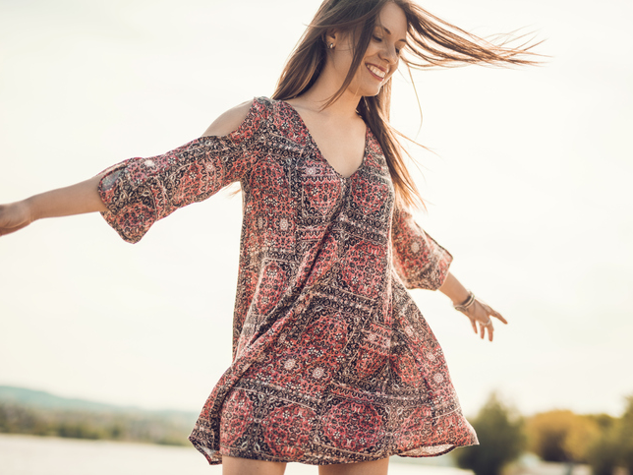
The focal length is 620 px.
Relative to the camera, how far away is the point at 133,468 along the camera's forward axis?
4.92 m

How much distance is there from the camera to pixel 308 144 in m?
1.87

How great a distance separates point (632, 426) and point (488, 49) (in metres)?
6.48

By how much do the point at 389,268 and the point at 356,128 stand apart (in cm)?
50

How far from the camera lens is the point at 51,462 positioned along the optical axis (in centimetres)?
474

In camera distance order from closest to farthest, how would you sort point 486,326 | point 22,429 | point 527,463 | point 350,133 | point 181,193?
point 181,193 < point 350,133 < point 486,326 < point 22,429 < point 527,463

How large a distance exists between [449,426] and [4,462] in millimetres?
3697

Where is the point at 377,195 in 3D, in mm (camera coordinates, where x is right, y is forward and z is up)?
(189, 1915, 130)

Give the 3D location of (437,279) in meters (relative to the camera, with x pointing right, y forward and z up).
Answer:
(0.46, 2.37, -0.16)

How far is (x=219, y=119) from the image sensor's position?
5.90ft

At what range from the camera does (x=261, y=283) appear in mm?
1741

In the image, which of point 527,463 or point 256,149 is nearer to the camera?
point 256,149

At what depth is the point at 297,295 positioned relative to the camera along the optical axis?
1.73m

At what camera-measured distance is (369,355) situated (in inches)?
71.0

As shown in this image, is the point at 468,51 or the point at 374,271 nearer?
the point at 374,271

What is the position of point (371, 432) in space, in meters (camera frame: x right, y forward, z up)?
(0.15, 1.74, -0.54)

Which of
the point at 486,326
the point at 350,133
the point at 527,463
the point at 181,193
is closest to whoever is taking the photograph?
the point at 181,193

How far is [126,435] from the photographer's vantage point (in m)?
7.51

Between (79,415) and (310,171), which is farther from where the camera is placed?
(79,415)

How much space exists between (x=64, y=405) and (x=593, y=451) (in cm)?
606

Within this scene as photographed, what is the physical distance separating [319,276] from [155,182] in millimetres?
512

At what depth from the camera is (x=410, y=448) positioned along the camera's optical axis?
1.86 m

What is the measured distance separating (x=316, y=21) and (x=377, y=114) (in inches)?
15.5
